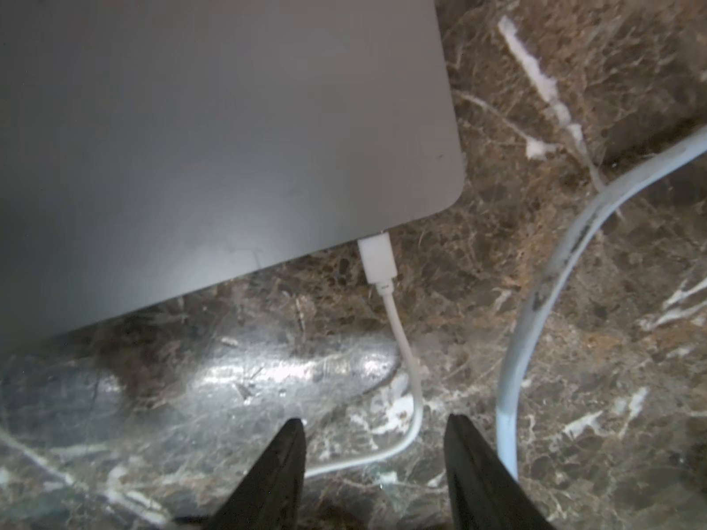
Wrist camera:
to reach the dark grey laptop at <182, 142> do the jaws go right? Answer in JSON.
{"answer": false}
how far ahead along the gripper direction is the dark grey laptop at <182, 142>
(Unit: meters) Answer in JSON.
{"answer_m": 0.028}
